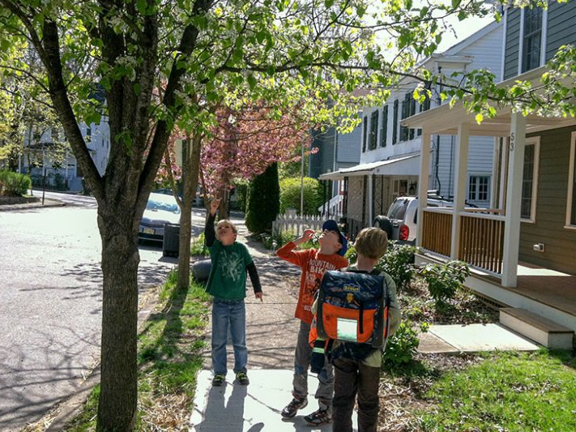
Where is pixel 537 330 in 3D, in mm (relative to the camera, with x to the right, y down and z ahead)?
(2900, 1327, 6506)

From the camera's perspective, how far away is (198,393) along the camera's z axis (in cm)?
483

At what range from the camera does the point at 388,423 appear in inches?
168

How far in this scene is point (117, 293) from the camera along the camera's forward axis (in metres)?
3.80

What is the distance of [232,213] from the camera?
4364cm

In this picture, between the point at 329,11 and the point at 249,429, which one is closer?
the point at 249,429

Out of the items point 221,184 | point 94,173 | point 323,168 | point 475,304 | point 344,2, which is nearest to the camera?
point 94,173

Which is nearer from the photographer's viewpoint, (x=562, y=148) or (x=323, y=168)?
(x=562, y=148)

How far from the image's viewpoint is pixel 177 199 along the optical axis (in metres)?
10.3

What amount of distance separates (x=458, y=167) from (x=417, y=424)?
21.9 ft

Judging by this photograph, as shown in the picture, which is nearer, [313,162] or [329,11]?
[329,11]

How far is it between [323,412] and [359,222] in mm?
20021

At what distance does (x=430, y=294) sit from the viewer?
8331mm

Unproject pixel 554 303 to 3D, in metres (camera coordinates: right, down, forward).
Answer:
(3.29, 1.08, 6.91)

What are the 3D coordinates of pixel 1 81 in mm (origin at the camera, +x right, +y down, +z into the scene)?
(-2632, -1235, 5226)

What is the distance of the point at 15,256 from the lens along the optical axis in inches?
509

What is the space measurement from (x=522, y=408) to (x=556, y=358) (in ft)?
5.68

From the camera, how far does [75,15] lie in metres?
4.17

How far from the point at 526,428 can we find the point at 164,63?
12.8ft

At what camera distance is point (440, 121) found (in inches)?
433

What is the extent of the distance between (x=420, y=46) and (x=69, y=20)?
2.75 metres

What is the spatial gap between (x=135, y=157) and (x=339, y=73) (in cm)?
187

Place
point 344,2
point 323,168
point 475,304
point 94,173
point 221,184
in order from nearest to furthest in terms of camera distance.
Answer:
1. point 94,173
2. point 344,2
3. point 475,304
4. point 221,184
5. point 323,168
